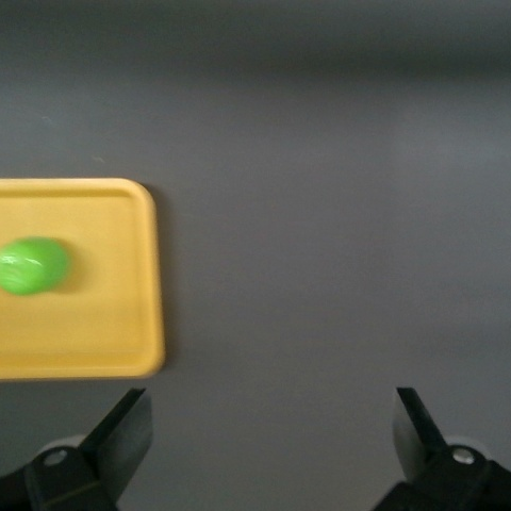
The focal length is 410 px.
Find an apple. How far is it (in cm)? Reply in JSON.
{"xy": [30, 266], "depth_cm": 48.5}
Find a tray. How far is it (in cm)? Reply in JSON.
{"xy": [109, 331], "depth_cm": 57.1}
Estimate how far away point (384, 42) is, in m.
0.53
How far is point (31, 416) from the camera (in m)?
0.59
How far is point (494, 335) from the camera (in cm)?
60.1
